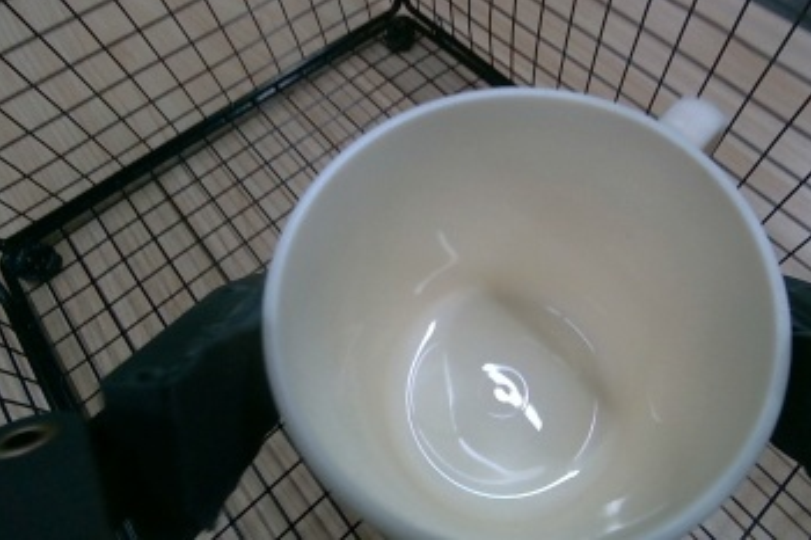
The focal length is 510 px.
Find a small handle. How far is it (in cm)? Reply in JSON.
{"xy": [693, 119], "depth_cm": 11.1}
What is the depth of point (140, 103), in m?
0.231
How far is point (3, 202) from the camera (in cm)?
19.2
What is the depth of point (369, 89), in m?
0.229
